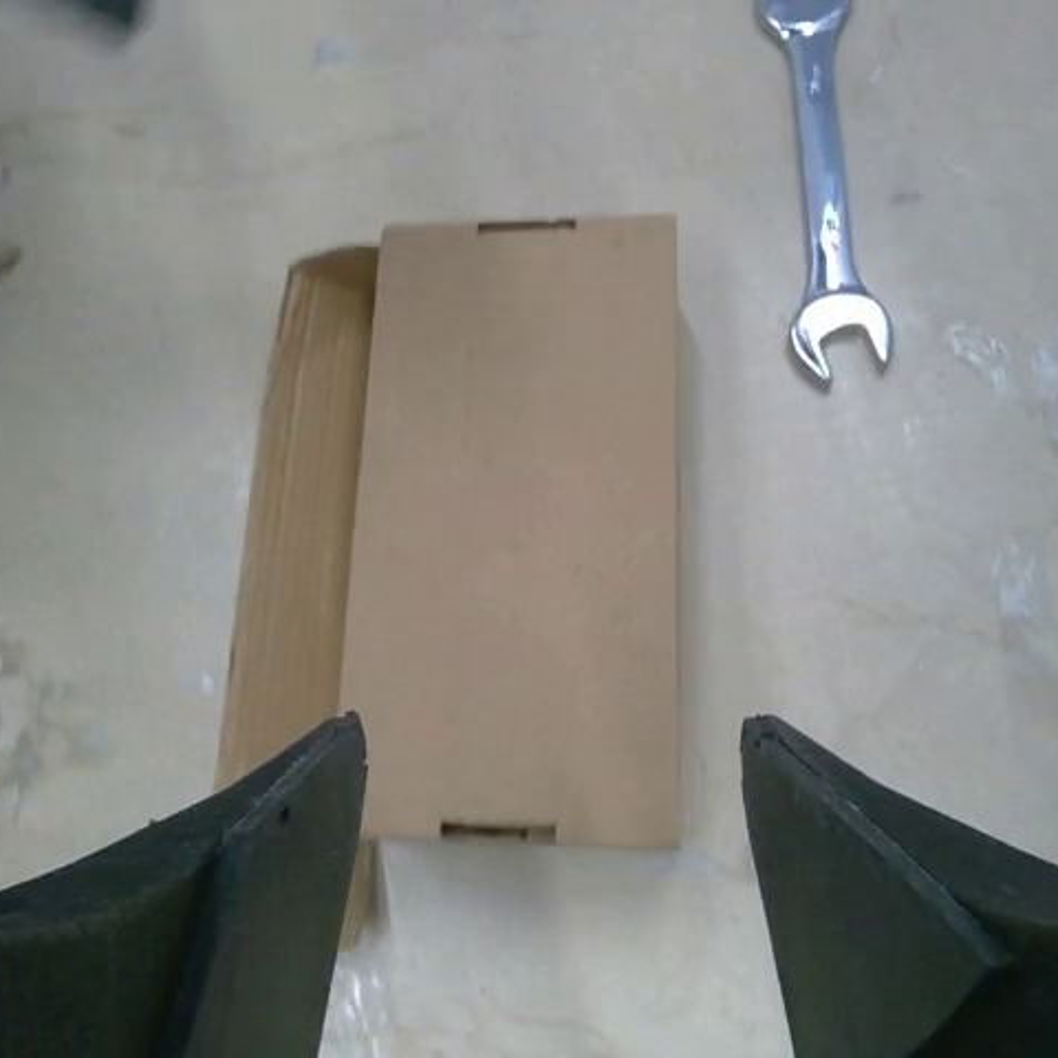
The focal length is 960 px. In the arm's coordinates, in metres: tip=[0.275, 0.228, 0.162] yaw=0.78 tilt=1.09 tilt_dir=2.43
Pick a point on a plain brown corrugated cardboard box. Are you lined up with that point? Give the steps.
Plain brown corrugated cardboard box: pixel (468, 479)
Spot straight below the gripper: (613, 750)
Error right in the picture ~ -0.040 m
Error up in the picture ~ 0.075 m
Picture right, in the arm's axes = (cos(yaw), sin(yaw)) = (cos(0.78), sin(0.78)) = (0.711, 0.703)
Picture up, in the arm's axes = (-sin(yaw), cos(yaw)) = (-0.703, 0.711)
Move = error right * picture right + error up * picture up = -0.040 * (0.711, 0.703) + 0.075 * (-0.703, 0.711) = (-0.081, 0.025) m
Target = tip + move = (0.275, 0.228) + (-0.081, 0.025) = (0.194, 0.253) m
Distance to move = sqrt((-0.081)**2 + 0.025**2) = 0.085 m
Lined up (within 0.02 m)? 0.085 >= 0.02, so no
